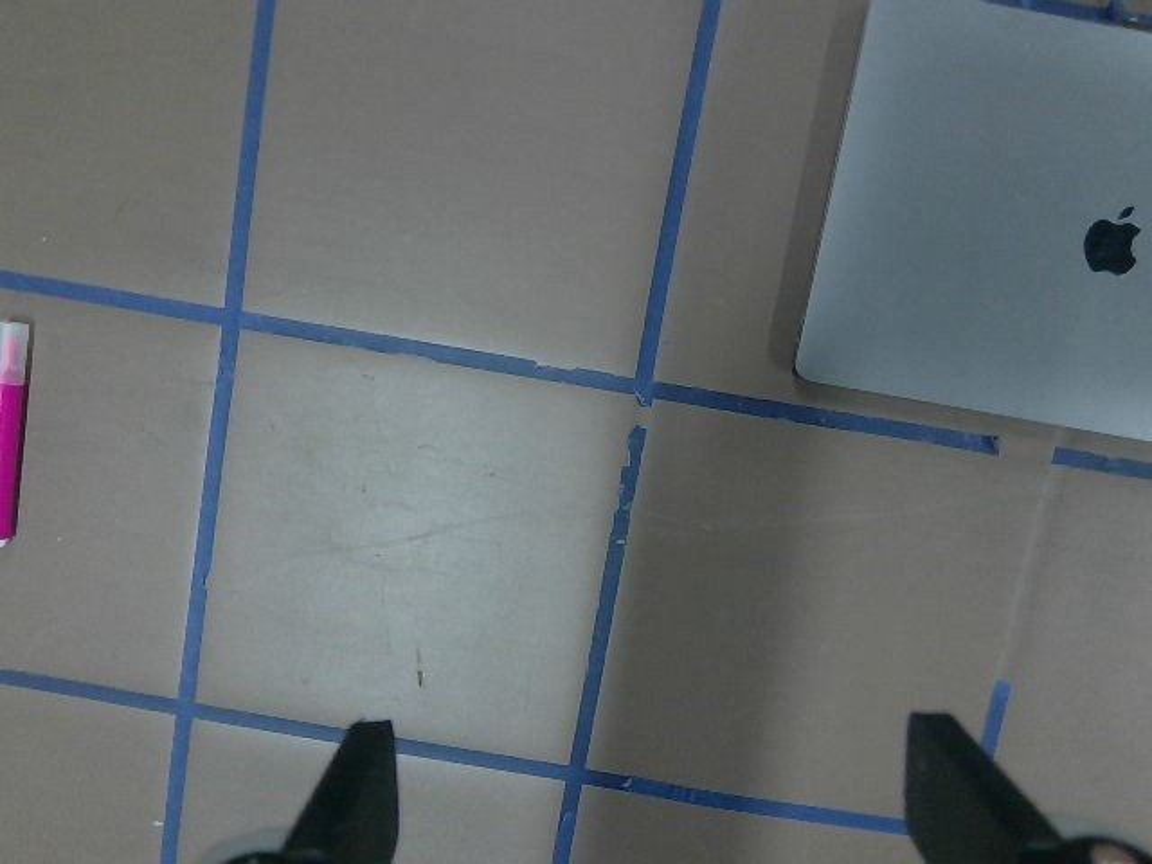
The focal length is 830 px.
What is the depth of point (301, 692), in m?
0.507
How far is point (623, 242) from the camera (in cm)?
46.9
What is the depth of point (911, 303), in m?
0.461
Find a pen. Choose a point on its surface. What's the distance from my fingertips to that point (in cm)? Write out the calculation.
Where the fingertips would meet: at (645, 734), depth ≈ 16.0 cm
Pen: at (9, 434), depth ≈ 48.5 cm
Ahead = object depth − fingertip depth = 48.5 − 16.0 = 32.5 cm
Right of the fingertips ≈ -34.5 cm
Down from the fingertips ≈ -5.8 cm
Straight-line distance = √(ahead² + right² + down²) = √(32.5² + (-34.5)² + (-5.8)²) = 47.8 cm
